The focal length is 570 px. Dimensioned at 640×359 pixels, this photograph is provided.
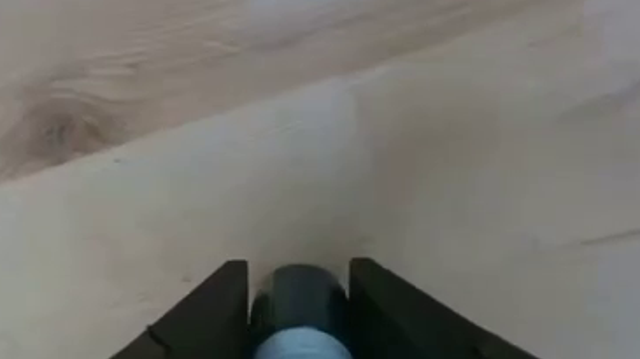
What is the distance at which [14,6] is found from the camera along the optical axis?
11.7cm

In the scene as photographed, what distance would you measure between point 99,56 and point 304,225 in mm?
56

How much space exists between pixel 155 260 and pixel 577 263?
0.085m

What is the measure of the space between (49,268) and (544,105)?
11.0cm

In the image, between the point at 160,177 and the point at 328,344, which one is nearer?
the point at 328,344

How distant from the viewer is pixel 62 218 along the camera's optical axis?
123 millimetres

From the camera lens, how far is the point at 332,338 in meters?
0.086

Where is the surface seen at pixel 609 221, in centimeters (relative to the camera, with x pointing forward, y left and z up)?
(11.0, -5.2, -0.8)

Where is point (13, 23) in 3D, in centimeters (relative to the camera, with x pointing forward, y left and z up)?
(11.7, 6.7, 3.4)

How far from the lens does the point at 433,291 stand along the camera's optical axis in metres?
0.116

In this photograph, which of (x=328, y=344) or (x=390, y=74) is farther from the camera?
(x=390, y=74)

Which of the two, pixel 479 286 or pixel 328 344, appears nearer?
pixel 328 344

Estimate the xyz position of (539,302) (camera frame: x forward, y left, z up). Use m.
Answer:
(0.114, -0.041, -0.024)

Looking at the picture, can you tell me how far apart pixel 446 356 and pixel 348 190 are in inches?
1.97

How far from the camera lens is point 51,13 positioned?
116mm

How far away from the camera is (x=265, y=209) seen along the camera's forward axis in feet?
0.384

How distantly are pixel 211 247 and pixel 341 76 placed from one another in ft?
0.147

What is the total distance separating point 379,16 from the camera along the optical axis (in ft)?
0.357

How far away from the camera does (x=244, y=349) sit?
0.290 feet

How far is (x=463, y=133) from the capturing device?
0.110 meters

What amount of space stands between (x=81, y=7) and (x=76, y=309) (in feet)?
0.223
